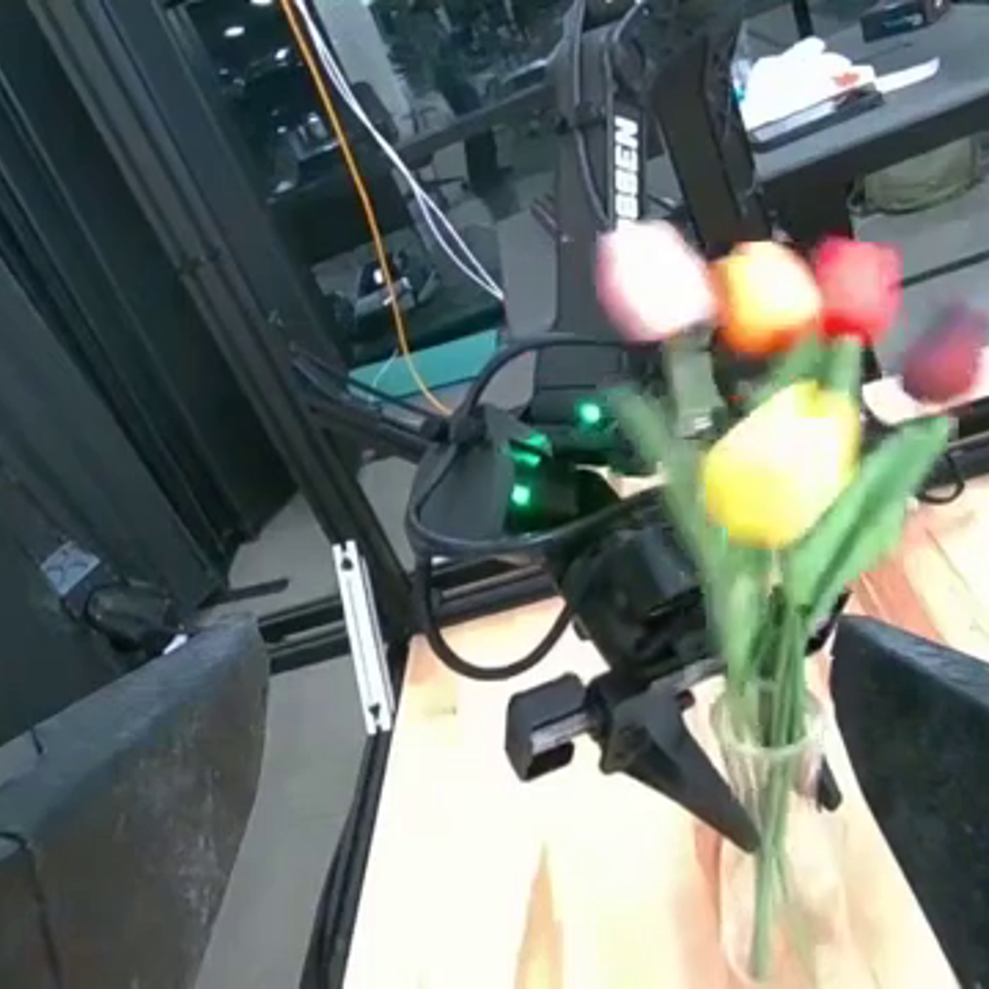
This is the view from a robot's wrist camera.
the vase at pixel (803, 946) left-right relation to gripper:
right
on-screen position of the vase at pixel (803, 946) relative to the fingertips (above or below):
below
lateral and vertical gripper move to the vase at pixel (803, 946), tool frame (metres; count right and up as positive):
[0.143, -0.296]
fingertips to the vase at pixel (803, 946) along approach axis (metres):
0.226
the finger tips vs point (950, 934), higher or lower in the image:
higher
